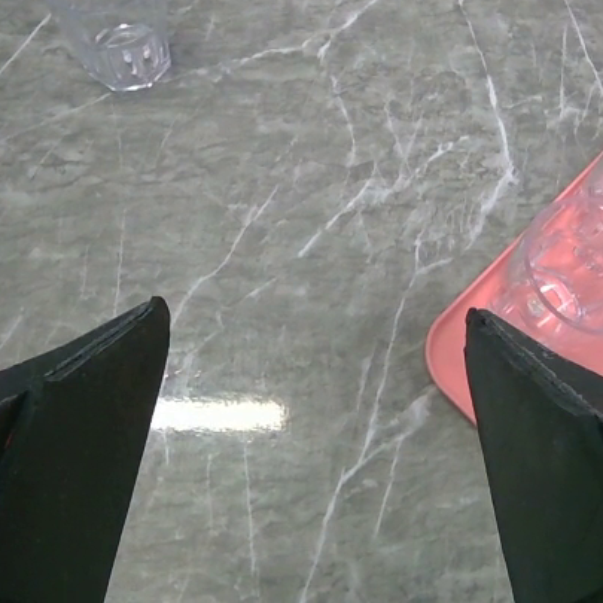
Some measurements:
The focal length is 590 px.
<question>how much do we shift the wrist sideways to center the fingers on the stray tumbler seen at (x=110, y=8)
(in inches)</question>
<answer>7.4 to the left</answer>
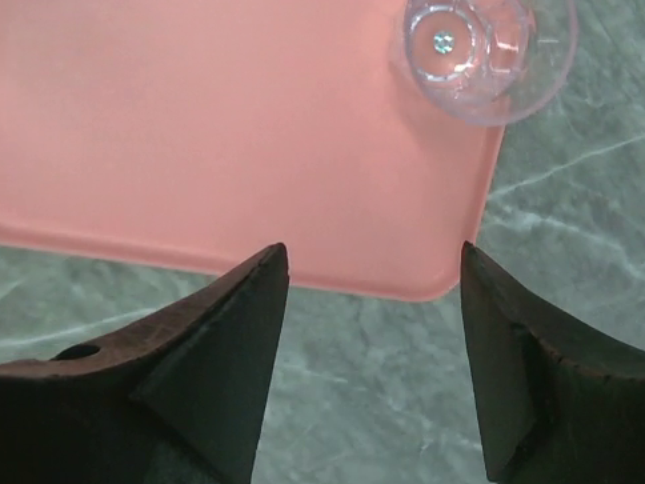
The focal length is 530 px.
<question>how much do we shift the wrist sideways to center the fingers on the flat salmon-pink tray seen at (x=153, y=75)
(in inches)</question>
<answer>5.1 to the left</answer>
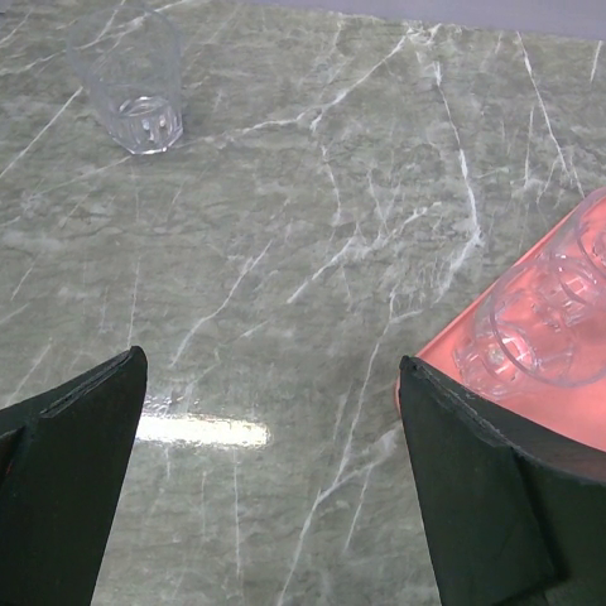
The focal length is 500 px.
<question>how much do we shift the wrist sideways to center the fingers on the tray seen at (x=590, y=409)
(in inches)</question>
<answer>9.2 to the right</answer>
